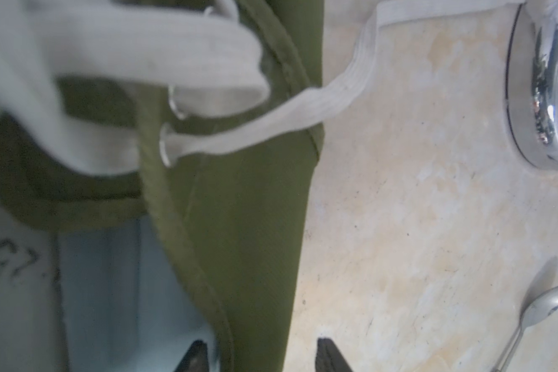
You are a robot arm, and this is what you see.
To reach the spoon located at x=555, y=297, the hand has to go right.
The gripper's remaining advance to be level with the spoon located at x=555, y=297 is 11 cm.
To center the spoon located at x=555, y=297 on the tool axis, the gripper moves 25 cm right and 10 cm down.
